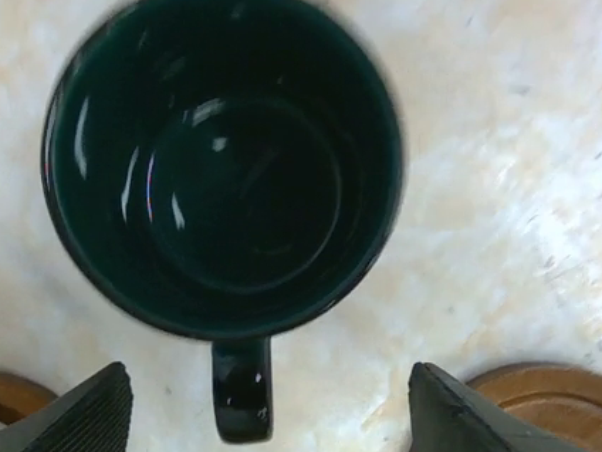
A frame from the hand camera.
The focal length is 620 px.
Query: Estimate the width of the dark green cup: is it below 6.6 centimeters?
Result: No
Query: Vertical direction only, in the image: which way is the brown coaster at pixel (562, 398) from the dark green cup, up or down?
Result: down
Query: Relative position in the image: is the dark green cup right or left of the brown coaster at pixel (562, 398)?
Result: left
